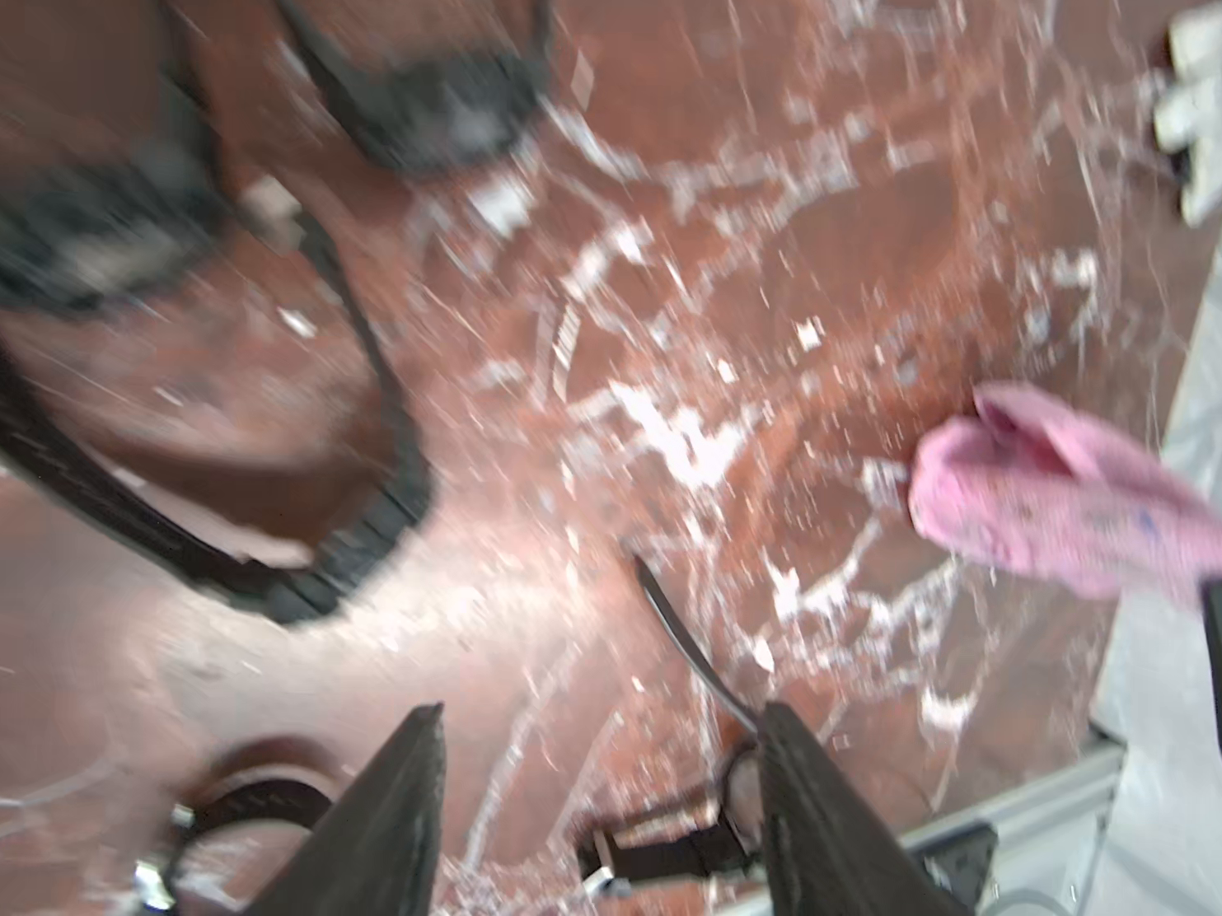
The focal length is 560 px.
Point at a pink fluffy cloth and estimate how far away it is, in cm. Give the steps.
Pixel: (1041, 495)
Edge pixels: (1098, 598), (1147, 451)
Apparent size = sqrt((1147 - 1098)**2 + (598 - 451)**2) = 155 px
Real size ~ 7.2 cm
Depth = focal length * real size / apparent size = 560 * 7.2 / 155 = 26.0 cm
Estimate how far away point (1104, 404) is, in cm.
39.9
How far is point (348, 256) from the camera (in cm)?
18.0
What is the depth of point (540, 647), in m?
0.24
